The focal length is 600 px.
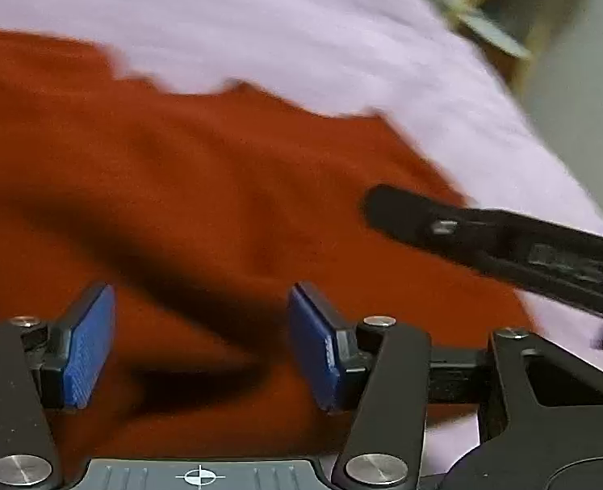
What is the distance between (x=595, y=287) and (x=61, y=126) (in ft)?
0.70

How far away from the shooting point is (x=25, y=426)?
70 millimetres

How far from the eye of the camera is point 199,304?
224 mm

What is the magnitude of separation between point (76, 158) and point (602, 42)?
2.12 m

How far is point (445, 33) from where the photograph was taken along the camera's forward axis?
2.691 ft

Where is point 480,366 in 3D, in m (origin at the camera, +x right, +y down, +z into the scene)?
(0.031, 0.021, 0.100)

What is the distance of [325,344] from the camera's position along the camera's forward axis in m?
0.11

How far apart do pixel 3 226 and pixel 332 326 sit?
0.15 metres

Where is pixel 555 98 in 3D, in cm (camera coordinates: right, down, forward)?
(95.4, -49.6, 204.4)

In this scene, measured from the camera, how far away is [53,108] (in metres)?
0.24

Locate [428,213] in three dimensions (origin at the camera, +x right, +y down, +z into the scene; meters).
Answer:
(0.043, -0.010, 0.201)

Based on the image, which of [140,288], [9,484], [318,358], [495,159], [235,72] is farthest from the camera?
[495,159]

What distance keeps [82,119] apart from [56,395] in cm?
18.4

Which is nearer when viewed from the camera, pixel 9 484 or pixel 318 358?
pixel 9 484

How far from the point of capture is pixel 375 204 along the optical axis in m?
0.21

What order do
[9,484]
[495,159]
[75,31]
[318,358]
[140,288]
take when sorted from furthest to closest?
[495,159] → [75,31] → [140,288] → [318,358] → [9,484]

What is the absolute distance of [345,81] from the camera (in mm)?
533

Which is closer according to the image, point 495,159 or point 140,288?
point 140,288

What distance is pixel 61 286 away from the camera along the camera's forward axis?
206 millimetres

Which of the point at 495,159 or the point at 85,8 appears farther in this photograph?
the point at 495,159

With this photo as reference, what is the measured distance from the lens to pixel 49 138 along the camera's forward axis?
0.759 feet

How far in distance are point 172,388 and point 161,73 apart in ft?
0.84

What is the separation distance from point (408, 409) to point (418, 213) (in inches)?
5.05
